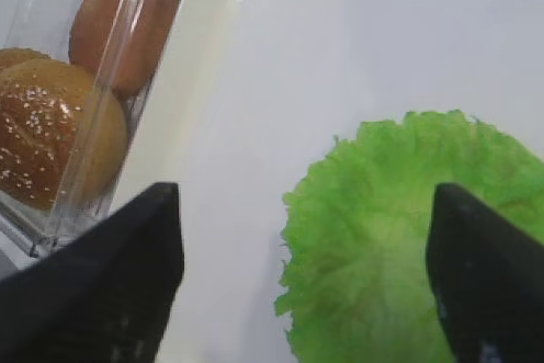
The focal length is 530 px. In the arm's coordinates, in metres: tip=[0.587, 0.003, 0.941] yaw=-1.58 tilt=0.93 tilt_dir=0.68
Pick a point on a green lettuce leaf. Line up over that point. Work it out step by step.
Green lettuce leaf: at (365, 332)
Going straight down, the gripper lands at: (479, 242)
Gap right in the image ≈ -0.035 m
Gap up in the image ≈ -0.031 m
Image right, in the arm's axes = (cos(yaw), sin(yaw)) = (cos(-1.58), sin(-1.58)) = (-0.009, -1.000)
Image up, in the arm's axes = (-sin(yaw), cos(yaw)) = (1.000, -0.009)
Move = gap right × image right + gap up × image up = -0.035 × (-0.009, -1.000) + (-0.031) × (1.000, -0.009) = (-0.031, 0.035) m
Target = tip + move = (0.587, 0.003) + (-0.031, 0.035) = (0.556, 0.038) m
Distance to move = √((-0.031)² + 0.035²) = 0.047 m
Lined up already (within 0.02 m)? 0.047 ≥ 0.02, so no
